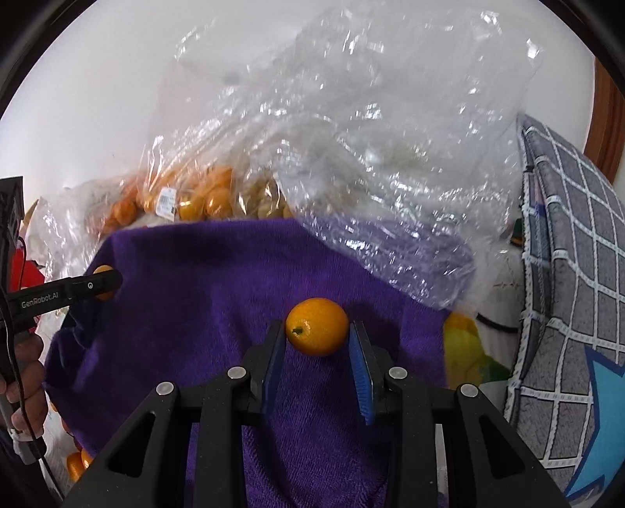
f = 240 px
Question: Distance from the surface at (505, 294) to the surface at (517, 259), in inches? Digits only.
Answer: 1.6

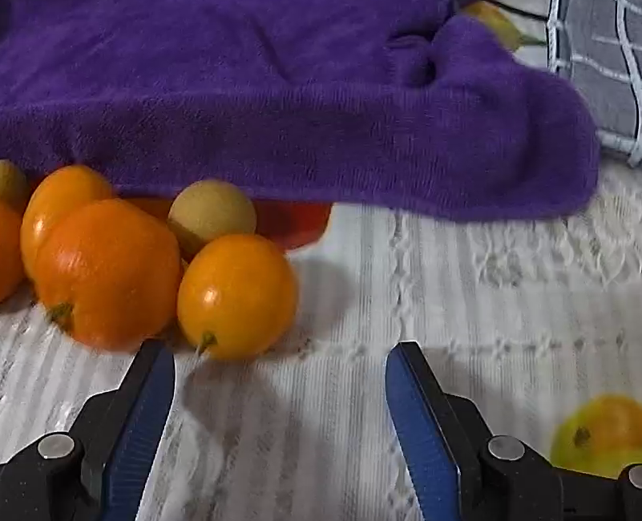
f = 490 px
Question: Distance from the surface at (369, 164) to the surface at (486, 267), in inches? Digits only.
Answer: 2.0

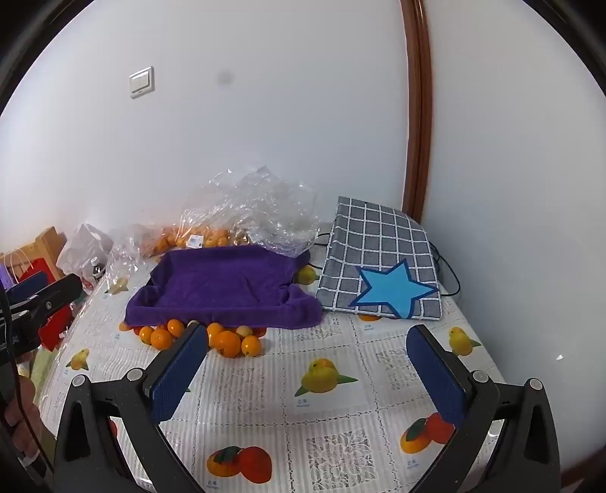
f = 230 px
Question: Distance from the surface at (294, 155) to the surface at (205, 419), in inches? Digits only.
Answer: 25.1

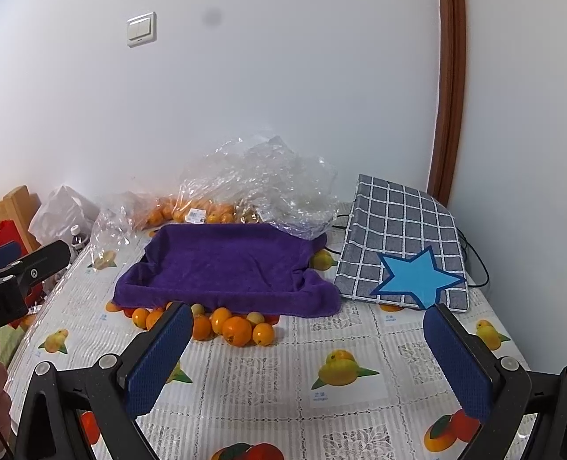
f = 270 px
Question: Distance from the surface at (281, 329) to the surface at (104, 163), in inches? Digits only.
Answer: 28.6

